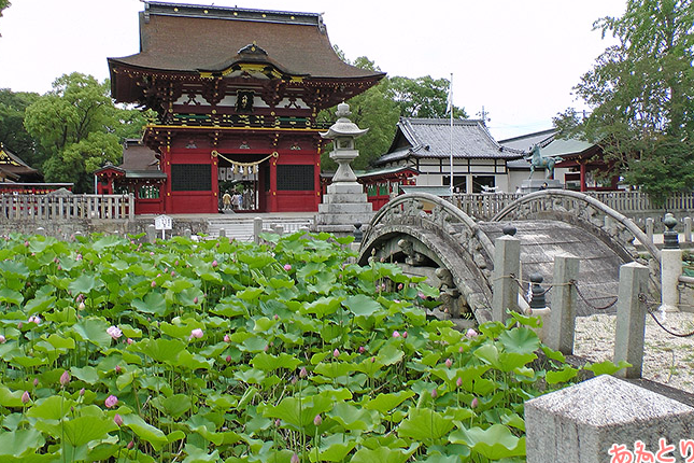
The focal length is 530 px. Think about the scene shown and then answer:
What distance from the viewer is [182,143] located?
19.8 m

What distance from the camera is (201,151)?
20001 millimetres

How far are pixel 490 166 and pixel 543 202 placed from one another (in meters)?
21.8

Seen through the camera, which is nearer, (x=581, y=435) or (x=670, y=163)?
(x=581, y=435)

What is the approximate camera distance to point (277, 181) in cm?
2089

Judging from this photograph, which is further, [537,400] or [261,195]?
[261,195]

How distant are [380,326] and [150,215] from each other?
15.9m

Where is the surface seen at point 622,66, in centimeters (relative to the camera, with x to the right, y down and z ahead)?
(983, -590, 1910)

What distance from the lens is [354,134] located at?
42.9ft

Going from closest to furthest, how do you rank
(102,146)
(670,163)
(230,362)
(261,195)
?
(230,362) < (670,163) < (261,195) < (102,146)

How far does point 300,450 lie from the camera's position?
8.93 ft

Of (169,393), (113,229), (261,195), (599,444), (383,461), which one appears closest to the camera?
(599,444)

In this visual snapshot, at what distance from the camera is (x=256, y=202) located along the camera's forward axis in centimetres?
2492

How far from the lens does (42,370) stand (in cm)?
318

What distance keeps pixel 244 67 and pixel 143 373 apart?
17887 mm

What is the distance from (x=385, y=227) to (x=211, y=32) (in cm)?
1779

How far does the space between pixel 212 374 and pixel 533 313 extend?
2.71 m

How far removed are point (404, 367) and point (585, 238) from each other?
16.3 ft

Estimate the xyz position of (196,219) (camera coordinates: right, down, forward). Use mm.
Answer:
(-4951, -410, 17366)

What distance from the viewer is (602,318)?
20.0 feet

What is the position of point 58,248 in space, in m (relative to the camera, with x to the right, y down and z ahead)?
(-2.81, 0.16, 5.13)

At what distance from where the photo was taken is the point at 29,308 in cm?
355

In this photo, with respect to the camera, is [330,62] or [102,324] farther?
[330,62]
